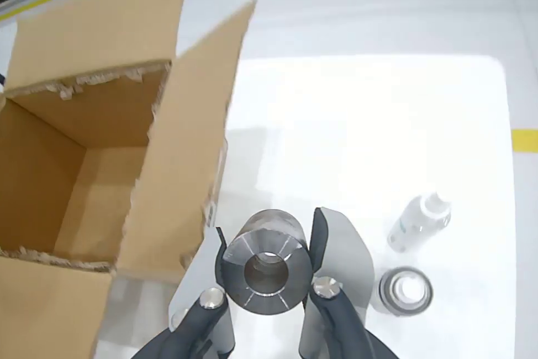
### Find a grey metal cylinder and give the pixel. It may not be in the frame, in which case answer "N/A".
column 268, row 271

